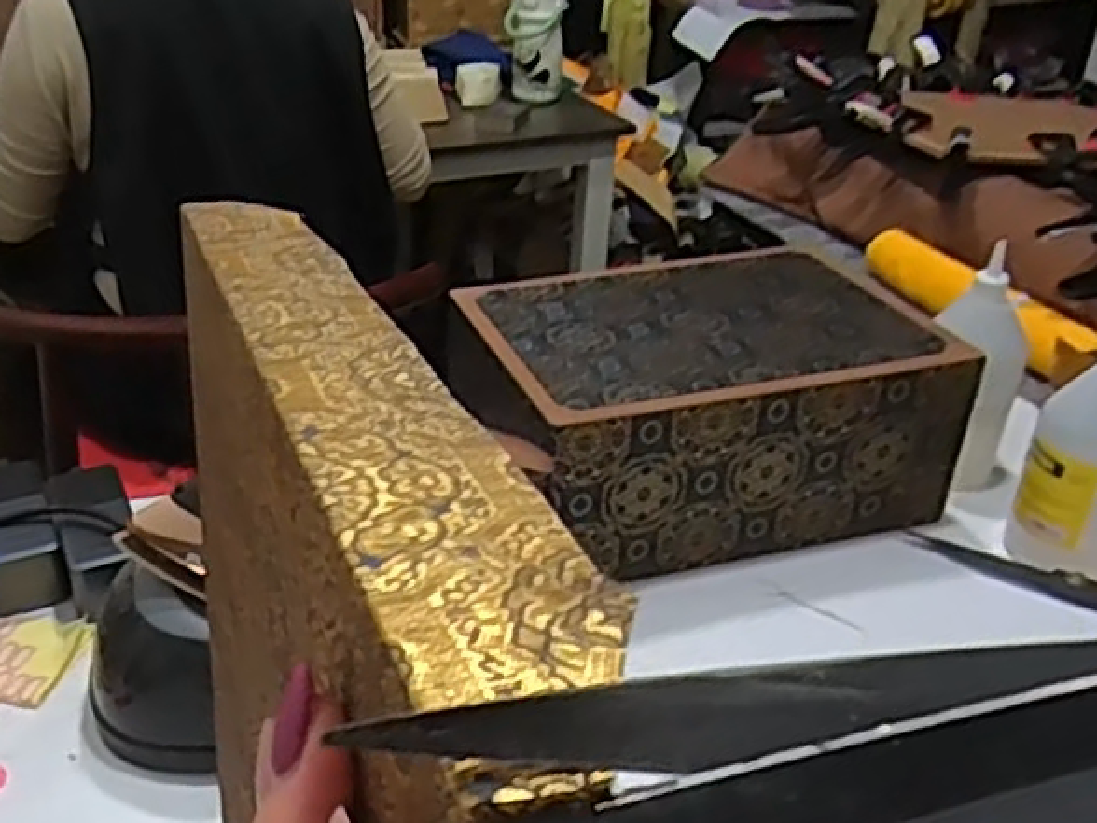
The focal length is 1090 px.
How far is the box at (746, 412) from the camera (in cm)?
84.8
